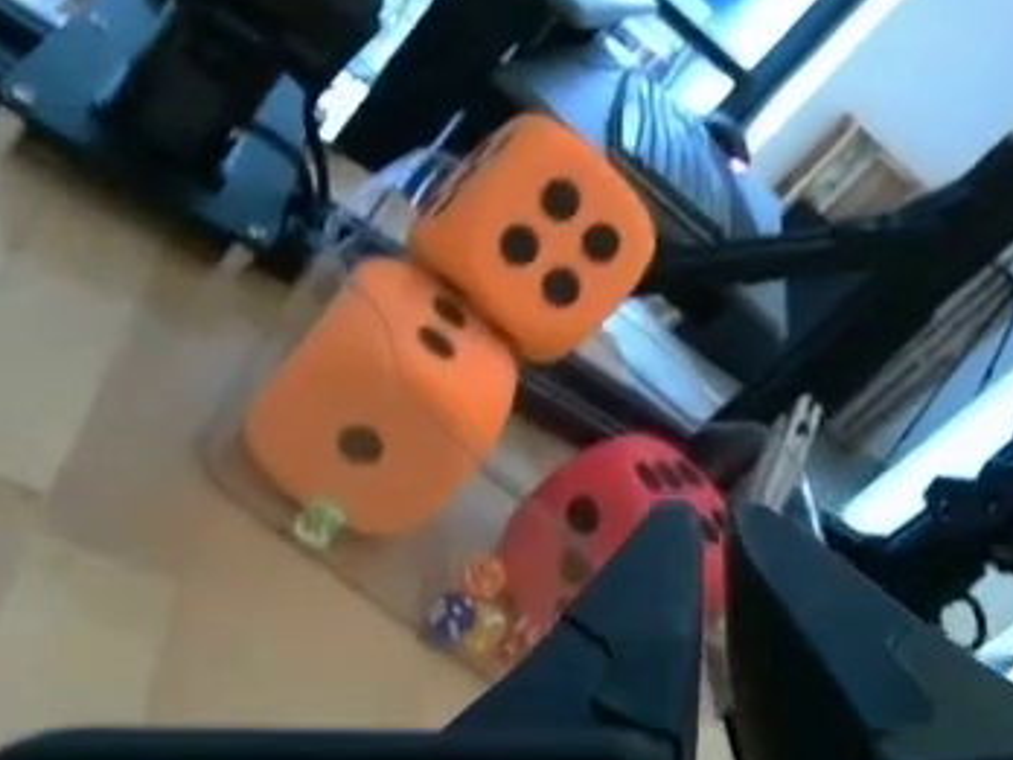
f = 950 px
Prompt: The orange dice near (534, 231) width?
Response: 3.5 inches.

